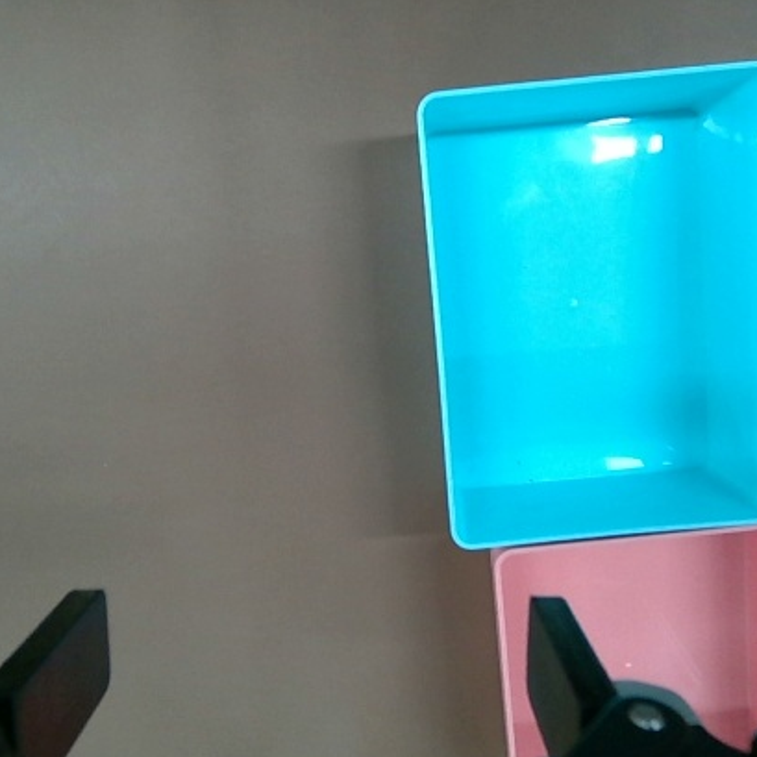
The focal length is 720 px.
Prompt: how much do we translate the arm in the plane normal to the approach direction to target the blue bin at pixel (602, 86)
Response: 171 mm right / 201 mm up

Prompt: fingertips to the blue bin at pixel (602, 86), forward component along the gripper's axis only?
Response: around 345 mm

